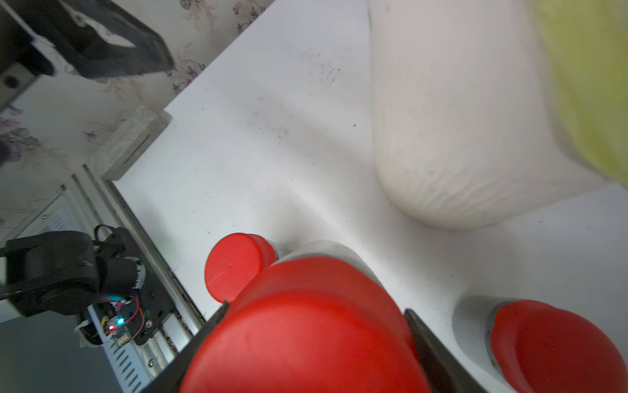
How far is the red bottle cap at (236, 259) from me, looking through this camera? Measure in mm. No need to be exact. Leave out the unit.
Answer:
222
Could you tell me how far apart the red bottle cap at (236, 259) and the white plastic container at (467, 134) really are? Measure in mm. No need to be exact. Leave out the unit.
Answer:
215
